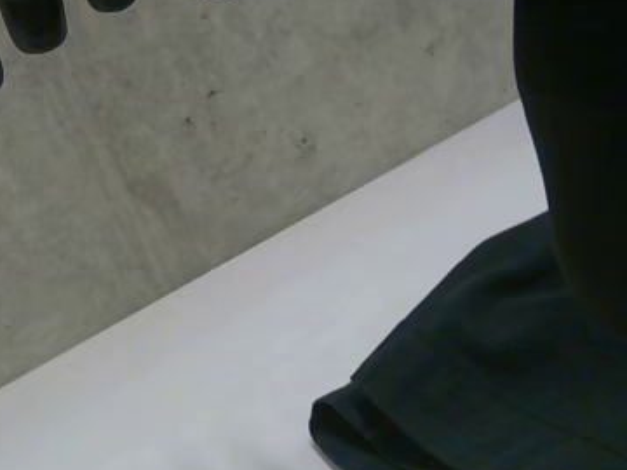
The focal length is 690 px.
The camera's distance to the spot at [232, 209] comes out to 73.9 cm.
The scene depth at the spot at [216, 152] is 72.5 cm.
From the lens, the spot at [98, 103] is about 66.4 cm away.
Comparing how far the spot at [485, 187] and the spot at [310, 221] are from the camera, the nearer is the spot at [485, 187].
